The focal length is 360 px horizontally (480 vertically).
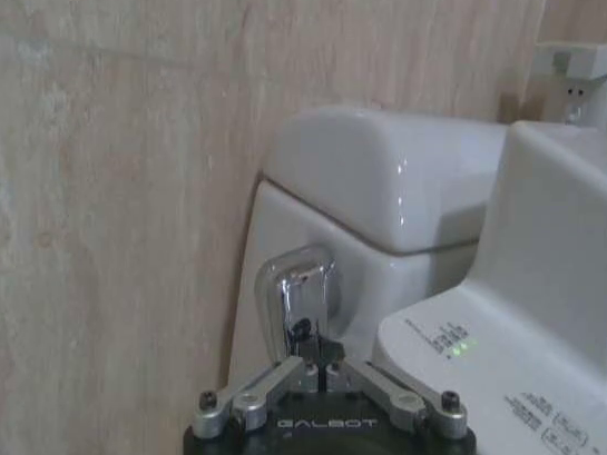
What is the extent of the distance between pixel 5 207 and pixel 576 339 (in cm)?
34.1

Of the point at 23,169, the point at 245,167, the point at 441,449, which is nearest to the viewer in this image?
the point at 441,449

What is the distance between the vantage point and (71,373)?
287mm

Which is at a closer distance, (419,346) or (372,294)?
(419,346)

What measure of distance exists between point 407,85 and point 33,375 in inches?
17.88

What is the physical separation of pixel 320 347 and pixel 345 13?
29.7 cm

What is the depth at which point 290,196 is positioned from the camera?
31.5cm

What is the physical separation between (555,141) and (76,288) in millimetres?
328

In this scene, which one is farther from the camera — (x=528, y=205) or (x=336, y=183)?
(x=336, y=183)

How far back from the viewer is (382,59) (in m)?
0.434

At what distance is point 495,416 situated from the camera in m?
0.151

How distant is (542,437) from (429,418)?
6.1 centimetres

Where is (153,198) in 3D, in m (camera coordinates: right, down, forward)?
(-0.126, -0.017, 0.300)

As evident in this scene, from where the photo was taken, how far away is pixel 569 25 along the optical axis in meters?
0.704

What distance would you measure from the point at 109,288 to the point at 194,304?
0.250 ft

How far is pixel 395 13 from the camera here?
430 mm

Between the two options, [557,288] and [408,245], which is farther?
[408,245]

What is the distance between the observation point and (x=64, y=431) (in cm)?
29.2

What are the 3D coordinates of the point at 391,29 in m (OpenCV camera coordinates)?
(0.103, -0.175, 0.431)

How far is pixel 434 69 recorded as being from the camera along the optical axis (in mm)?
505

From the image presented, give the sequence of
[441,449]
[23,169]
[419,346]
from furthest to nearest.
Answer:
[23,169] > [419,346] > [441,449]

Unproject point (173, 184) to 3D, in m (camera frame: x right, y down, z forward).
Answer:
(-0.112, -0.027, 0.309)

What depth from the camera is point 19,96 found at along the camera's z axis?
0.731ft
